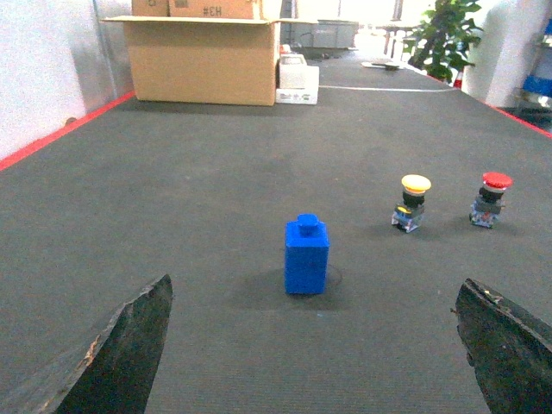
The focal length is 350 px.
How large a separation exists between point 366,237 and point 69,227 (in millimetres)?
436

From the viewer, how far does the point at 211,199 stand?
594mm

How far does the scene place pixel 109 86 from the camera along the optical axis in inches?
45.06

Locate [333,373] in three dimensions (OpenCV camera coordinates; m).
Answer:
(0.045, 0.145, 0.318)

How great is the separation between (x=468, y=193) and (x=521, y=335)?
0.62 meters

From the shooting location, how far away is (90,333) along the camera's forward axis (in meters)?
0.07

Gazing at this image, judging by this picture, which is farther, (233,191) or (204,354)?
(233,191)

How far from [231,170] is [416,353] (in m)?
0.49

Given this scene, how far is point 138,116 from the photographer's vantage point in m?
1.01

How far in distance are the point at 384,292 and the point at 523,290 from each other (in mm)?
169

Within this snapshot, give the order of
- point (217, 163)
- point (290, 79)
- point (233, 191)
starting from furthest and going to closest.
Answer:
point (290, 79)
point (217, 163)
point (233, 191)

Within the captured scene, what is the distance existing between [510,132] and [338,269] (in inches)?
33.06

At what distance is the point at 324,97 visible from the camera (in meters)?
1.28

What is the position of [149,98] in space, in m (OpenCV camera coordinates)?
(-0.441, -0.382, 1.137)

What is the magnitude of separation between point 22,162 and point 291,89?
0.78 m

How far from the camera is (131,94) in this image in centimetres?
124.0

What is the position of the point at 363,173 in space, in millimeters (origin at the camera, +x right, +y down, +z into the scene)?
(159, -84, 701)

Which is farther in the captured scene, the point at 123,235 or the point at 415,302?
the point at 123,235

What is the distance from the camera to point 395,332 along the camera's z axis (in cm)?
35.8

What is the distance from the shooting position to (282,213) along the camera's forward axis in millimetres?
557

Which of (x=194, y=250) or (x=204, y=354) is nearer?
(x=204, y=354)

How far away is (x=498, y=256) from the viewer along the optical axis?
1.542 ft

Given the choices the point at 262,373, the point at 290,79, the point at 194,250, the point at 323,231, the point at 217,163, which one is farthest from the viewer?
the point at 290,79
